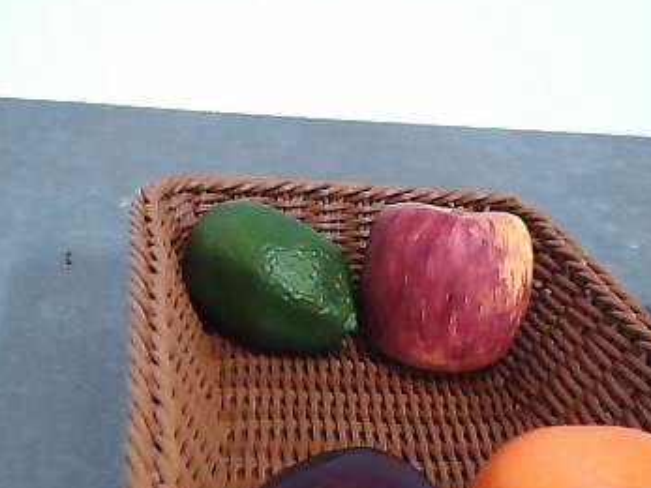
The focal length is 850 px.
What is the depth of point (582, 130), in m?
0.754
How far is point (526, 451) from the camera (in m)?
0.243
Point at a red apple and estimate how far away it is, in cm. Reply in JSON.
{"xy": [443, 289], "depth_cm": 33.6}
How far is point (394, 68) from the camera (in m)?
0.705
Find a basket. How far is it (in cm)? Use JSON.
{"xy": [224, 413], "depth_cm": 33.6}
